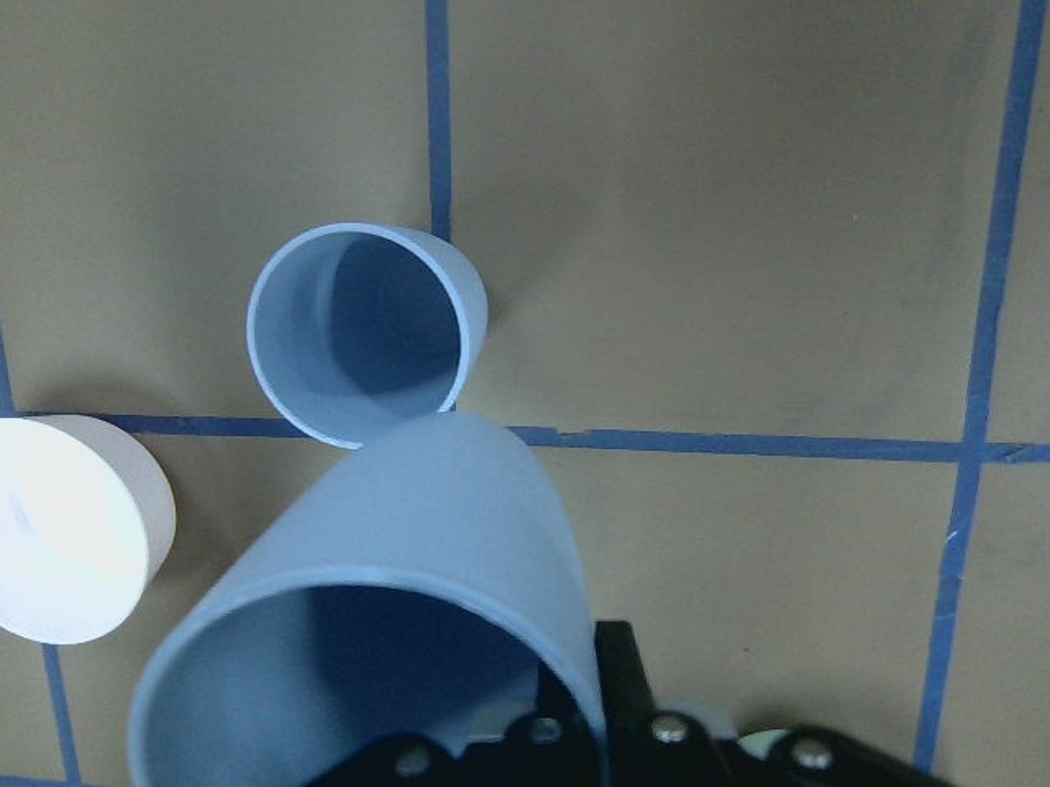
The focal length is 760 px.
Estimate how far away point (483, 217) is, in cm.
34.7
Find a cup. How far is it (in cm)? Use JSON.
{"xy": [86, 495], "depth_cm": 40.8}
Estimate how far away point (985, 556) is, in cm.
35.8
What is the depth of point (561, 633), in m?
0.131
